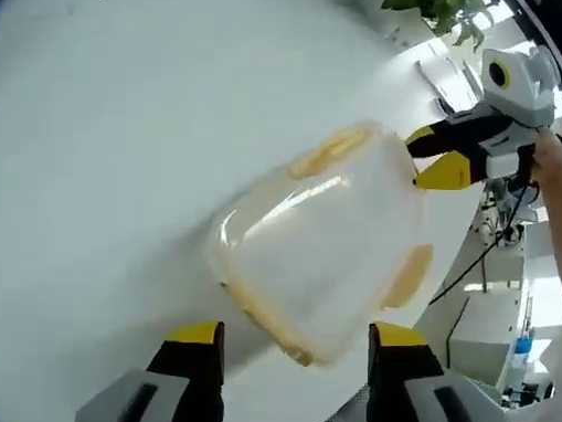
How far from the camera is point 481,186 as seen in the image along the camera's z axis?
0.539 m

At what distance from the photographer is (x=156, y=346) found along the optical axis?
128 millimetres

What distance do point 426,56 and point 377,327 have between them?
88.0 cm

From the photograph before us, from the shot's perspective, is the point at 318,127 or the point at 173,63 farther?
the point at 318,127

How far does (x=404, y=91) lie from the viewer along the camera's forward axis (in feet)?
1.211

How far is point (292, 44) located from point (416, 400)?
342 mm

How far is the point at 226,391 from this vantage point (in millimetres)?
141

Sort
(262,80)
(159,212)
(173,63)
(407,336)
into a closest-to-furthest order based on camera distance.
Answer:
(407,336)
(159,212)
(173,63)
(262,80)

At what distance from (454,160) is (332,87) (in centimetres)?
18.0

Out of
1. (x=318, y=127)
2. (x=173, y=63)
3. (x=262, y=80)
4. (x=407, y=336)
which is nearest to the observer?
(x=407, y=336)

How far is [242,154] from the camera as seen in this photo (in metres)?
0.189

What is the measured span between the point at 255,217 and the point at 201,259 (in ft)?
0.170

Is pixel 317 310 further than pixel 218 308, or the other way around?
pixel 317 310

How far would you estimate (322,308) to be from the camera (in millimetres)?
189

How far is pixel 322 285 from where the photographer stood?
0.193 m

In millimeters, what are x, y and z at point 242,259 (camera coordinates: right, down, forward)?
(-29, 35, 168)

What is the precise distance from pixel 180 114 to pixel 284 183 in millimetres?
107

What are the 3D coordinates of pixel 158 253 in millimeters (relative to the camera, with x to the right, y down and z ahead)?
(-86, 29, 145)

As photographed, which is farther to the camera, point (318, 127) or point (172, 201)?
point (318, 127)

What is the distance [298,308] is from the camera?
17.9 cm

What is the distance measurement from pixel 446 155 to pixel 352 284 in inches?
5.70

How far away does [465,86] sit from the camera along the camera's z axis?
861 millimetres

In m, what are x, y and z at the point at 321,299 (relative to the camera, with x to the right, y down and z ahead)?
(0.034, 0.077, 0.190)
